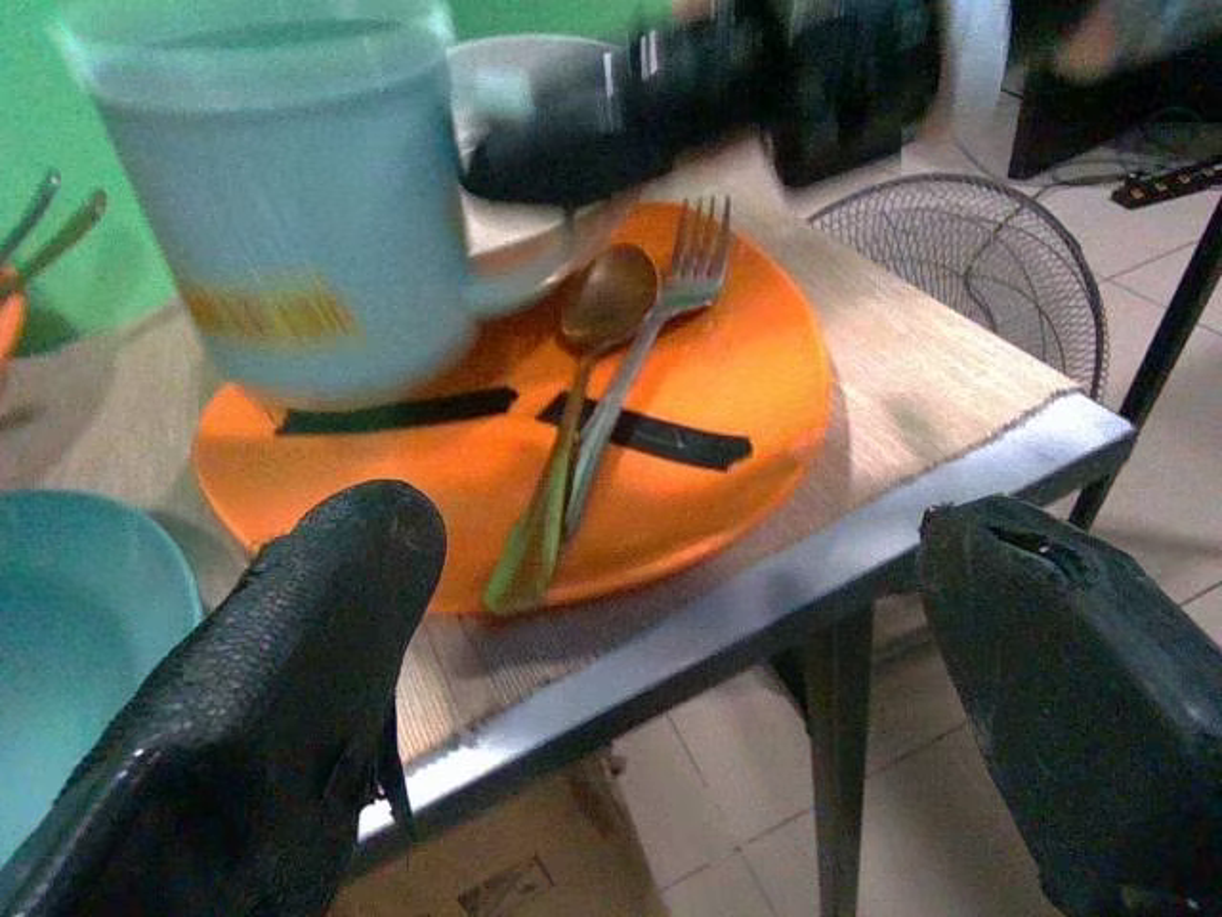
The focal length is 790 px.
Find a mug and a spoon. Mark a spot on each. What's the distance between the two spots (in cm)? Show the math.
Mug: pixel (281, 132), depth ≈ 16.1 cm
Spoon: pixel (608, 297), depth ≈ 30.9 cm
Offset across the image ≈ 6.6 cm
Depth offset = 30.9 - 16.1 = 14.8 cm
Distance = √(offset across the image² + depth offset²) = √(6.6² + 14.8²) = 16.2 cm
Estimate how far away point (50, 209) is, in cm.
36.0
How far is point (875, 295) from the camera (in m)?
0.31
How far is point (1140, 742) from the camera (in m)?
0.06
